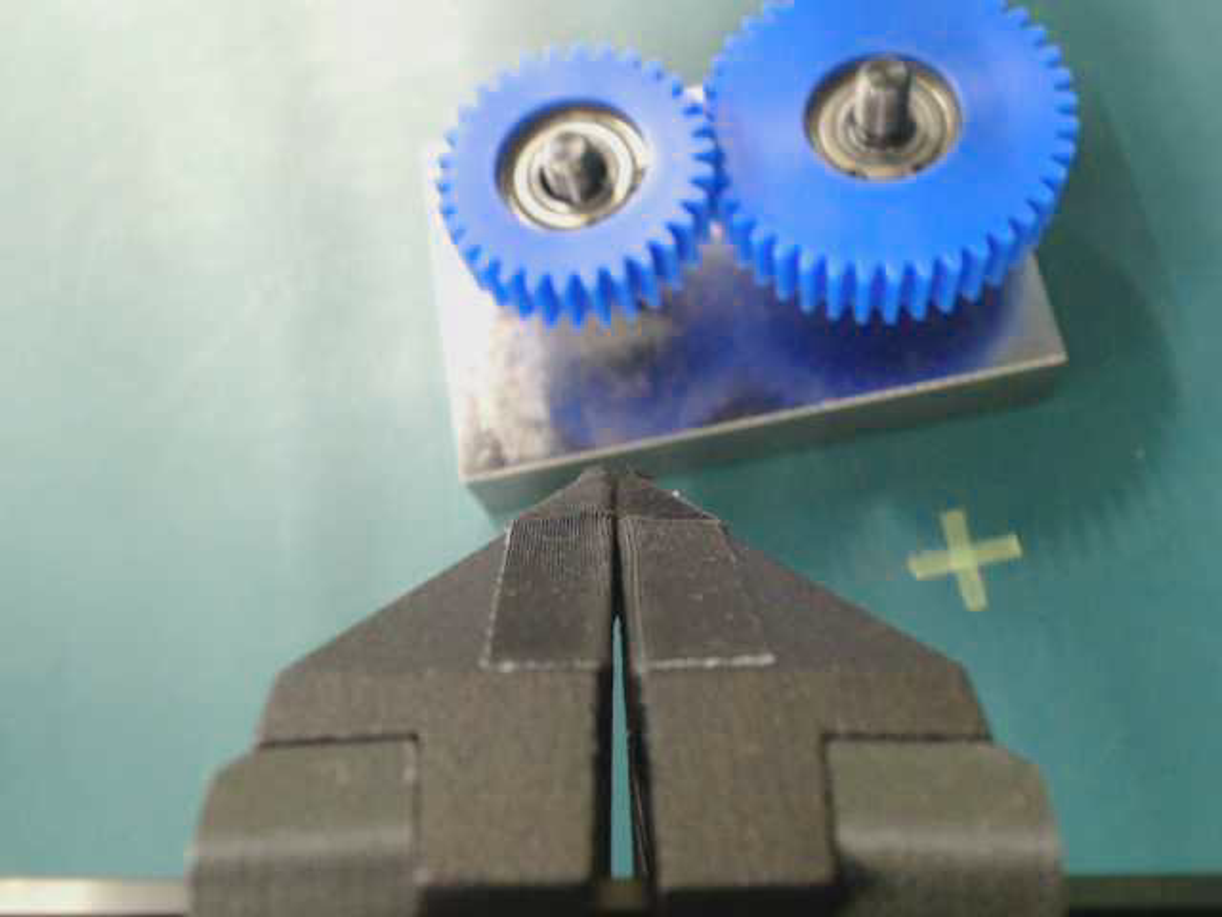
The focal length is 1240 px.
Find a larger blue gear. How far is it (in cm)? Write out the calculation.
Position in the image: (846, 243)
Edge pixels: (722, 161), (1072, 161)
Size in pixels = 1072 - 722 = 350 px
Real size ≈ 7.4 cm
Distance = focal length × real size / size in pixels = 1240 × 7.4 / 350 = 26.2 cm
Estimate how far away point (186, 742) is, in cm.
31.6
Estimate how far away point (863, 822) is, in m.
0.078
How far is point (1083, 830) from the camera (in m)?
0.276
